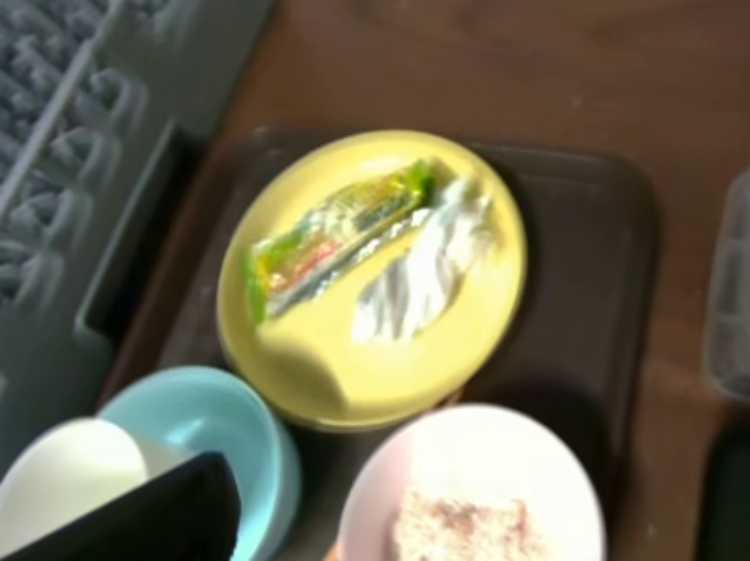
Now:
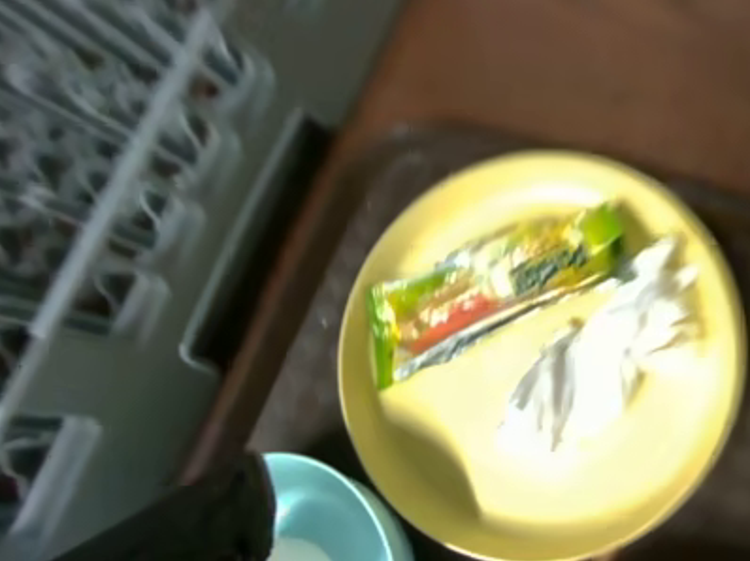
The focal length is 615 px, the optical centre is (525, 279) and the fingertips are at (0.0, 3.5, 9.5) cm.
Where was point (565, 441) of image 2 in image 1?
[405, 331]
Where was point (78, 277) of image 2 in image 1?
out of view
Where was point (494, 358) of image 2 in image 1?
[347, 286]
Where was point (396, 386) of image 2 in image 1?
[270, 323]
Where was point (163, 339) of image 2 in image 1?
[60, 309]
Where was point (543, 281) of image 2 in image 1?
[378, 221]
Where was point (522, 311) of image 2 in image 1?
[364, 243]
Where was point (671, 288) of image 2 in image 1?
[471, 208]
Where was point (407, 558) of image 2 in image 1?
[289, 443]
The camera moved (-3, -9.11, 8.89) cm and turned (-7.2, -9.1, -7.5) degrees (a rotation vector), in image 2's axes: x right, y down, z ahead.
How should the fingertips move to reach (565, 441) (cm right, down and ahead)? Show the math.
In image 1: (405, 331)
Lens distortion: small
Corrected for the turn = (405, 331) rotated by (7.2, 9.1, 7.5) degrees = (504, 244)
Disparity in y = 244 - 441 = -197 px
Pixels from centre = 244 - 279 = -35 px
Depth = (focal length * move down - pixels from centre * move ahead) / disparity = (615 * (-9.11) - (-35) * 8.89) / (-197) = (-5602.65 - (-311.15)) / (-197) = -5291.5 / (-197) = 26.9 cm
Right of the camera = (x - centre x) * depth / focal length = (565 - 525) * 26.9 / 615 = 1.7 cm
Down from the camera = (y - centre y) * depth / focal length = (441 - 279) * 26.9 / 615 = 7.1 cm
From the fingertips = (right, down, depth) - fingertips = (1.7, 7.1, 26.9) - (0.0, 3.5, 9.5) = (1.7, 3.6, 17.4) cm
If I closed now, would that point be between the fingertips? no
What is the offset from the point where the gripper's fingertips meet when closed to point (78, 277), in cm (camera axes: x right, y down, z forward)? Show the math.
In image 1: out of view, so can't triangulate
Depth ≈ 25.5 cm
Right of the camera ≈ -18.8 cm
Down from the camera ≈ -0.1 cm
From the fingertips = (right, down, depth) - fingertips = (-18.8, -0.1, 25.5) - (0.0, 3.5, 9.5) = (-18.8, -3.6, 16.0) cm
If I closed now, would that point be between the fingertips? no
